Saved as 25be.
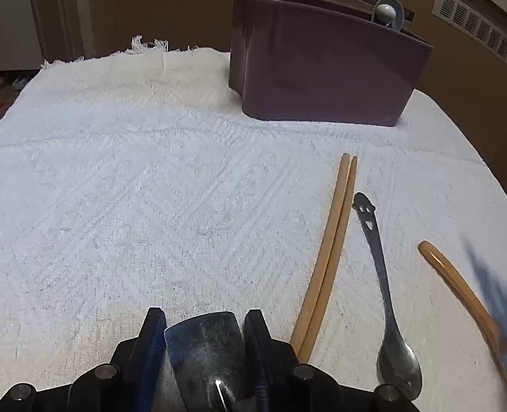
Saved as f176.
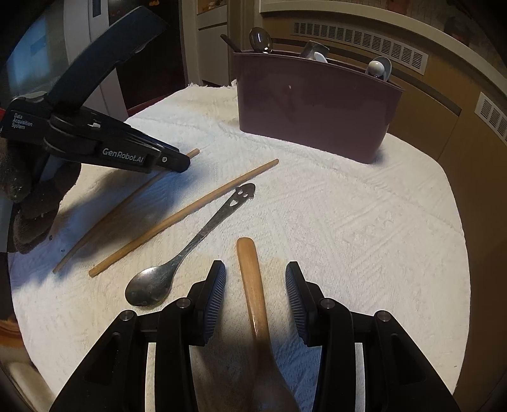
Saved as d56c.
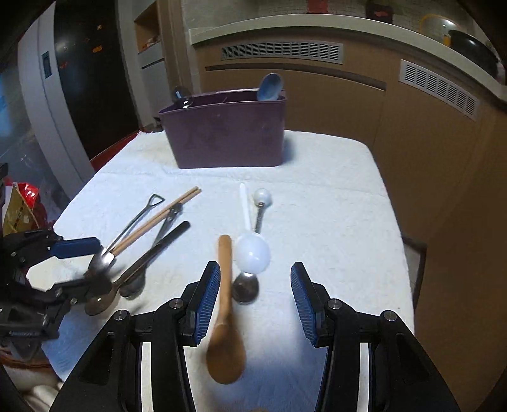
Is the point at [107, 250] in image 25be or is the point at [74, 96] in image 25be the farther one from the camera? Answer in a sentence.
I think the point at [74, 96] in image 25be.
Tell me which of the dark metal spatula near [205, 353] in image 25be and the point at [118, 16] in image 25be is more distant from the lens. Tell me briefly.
Looks like the point at [118, 16] in image 25be.
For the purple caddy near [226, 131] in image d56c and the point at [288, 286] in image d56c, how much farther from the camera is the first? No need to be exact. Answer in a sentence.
It's 0.09 metres deeper.
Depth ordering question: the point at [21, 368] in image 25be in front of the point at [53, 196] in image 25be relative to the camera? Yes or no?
yes
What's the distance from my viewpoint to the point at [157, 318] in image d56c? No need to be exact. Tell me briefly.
0.06 metres.
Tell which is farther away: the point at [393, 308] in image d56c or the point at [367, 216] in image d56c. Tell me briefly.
The point at [367, 216] in image d56c, by depth.
